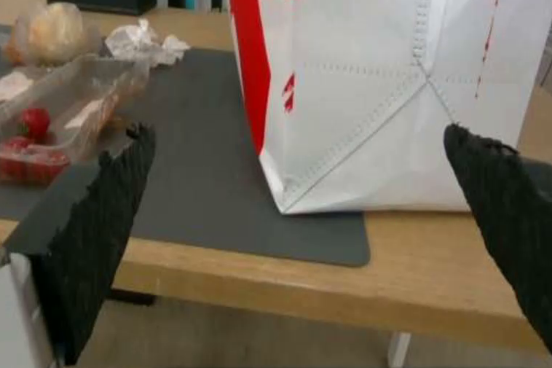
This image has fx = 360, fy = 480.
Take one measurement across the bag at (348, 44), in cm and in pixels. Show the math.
Real size ≈ 24.7 cm
Opposite edges: (237, 44), (544, 44)
Apparent size = 544 - 237 = 307 px
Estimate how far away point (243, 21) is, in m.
0.29
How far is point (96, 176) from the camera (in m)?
0.09
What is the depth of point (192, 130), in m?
0.39
